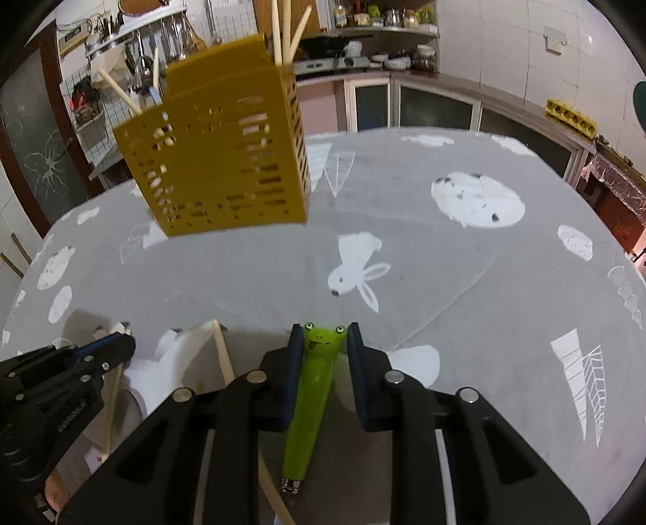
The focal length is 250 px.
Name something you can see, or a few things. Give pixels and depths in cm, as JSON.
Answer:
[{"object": "frog-handled utensil", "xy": [313, 388], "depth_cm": 10.5}]

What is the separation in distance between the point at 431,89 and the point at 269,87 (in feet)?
4.040

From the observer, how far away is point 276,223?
211 mm

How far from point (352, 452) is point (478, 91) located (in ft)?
4.086

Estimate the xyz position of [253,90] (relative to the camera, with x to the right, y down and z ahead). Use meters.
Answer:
(-0.045, -0.113, 0.127)

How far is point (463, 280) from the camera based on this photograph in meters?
0.153

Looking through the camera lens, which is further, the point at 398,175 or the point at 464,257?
the point at 398,175

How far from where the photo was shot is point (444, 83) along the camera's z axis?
833 millimetres

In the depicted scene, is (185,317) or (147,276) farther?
(147,276)

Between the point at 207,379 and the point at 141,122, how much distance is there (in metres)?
0.192

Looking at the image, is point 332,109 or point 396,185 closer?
point 396,185

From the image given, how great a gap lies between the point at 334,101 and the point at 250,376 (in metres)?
1.337

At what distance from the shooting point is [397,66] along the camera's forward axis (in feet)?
3.522

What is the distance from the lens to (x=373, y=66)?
112.6 centimetres

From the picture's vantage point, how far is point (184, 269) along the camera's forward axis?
0.613ft

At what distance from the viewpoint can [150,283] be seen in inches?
7.12

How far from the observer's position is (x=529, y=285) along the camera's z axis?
0.140 metres

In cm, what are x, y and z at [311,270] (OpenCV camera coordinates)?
(-0.9, 0.4, 17.2)
